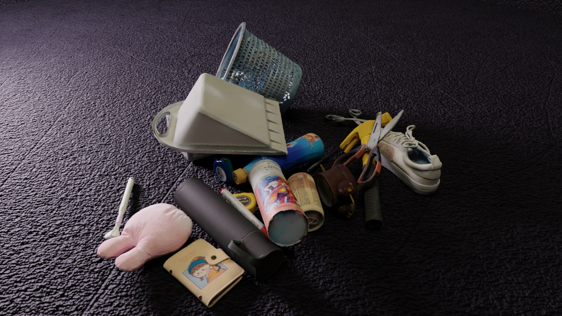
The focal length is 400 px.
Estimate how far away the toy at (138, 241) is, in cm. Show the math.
Edges: (116, 267), (180, 209)
True size across the view ≈ 14.9 cm
Size in the image = √((180 − 116)² + (267 − 209)²) = 86 px
Depth = focal length × true size ÷ size in the image = 400 × 14.9 ÷ 86 = 69.3 cm
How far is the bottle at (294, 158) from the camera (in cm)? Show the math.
Edges: (234, 181), (322, 142)
True size across the view ≈ 21.2 cm
Size in the image = √((322 − 234)² + (181 − 142)²) = 96 px
Depth = focal length × true size ÷ size in the image = 400 × 21.2 ÷ 96 = 88.3 cm
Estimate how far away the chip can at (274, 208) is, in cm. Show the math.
Edges: (263, 159), (293, 245)
True size across the view ≈ 16.4 cm
Size in the image = √((293 − 263)² + (245 − 159)²) = 91 px
Depth = focal length × true size ÷ size in the image = 400 × 16.4 ÷ 91 = 72.1 cm
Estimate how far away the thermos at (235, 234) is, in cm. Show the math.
Edges: (180, 184), (275, 271)
True size across the view ≈ 22.6 cm
Size in the image = √((275 − 180)² + (271 − 184)²) = 129 px
Depth = focal length × true size ÷ size in the image = 400 × 22.6 ÷ 129 = 70.1 cm
